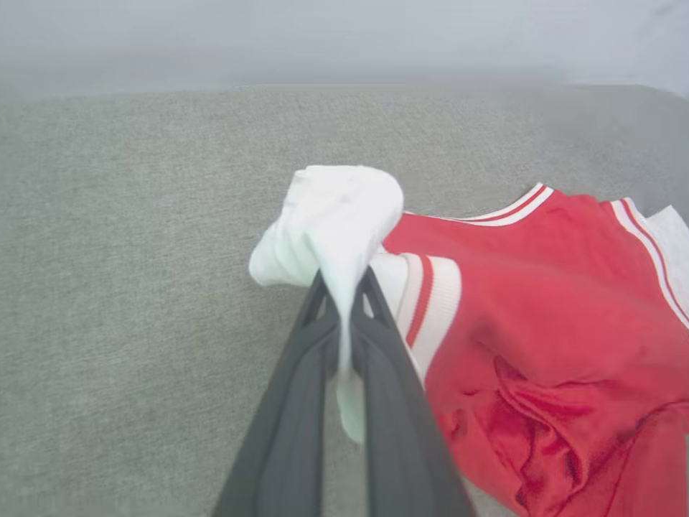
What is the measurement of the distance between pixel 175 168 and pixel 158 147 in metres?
0.023

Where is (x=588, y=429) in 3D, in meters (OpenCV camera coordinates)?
(0.149, 0.104, 0.206)

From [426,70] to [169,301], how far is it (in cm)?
50.2

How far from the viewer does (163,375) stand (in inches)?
7.47

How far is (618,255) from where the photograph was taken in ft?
0.924

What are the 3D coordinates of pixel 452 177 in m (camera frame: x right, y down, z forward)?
(0.090, -0.068, 0.287)

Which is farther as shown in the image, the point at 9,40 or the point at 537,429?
the point at 9,40

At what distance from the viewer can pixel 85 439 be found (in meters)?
0.172

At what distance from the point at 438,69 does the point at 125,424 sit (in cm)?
57.4

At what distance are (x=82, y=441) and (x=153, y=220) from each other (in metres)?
0.126

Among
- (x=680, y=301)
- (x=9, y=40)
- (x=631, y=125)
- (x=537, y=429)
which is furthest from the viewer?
(x=631, y=125)

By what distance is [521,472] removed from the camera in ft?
0.657

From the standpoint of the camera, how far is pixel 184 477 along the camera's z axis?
175 millimetres

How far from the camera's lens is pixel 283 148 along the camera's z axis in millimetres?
269

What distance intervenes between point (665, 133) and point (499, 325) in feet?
1.422

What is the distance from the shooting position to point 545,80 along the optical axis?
1.996 ft

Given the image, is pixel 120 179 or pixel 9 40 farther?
pixel 9 40

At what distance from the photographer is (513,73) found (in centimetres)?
57.5

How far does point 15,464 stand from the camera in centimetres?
16.3

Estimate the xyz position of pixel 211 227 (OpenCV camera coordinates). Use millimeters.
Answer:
(-86, -20, 228)

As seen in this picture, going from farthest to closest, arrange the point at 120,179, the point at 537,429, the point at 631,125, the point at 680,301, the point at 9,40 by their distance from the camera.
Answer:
the point at 631,125 → the point at 9,40 → the point at 680,301 → the point at 120,179 → the point at 537,429

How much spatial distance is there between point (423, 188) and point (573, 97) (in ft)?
0.895

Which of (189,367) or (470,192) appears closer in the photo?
(189,367)
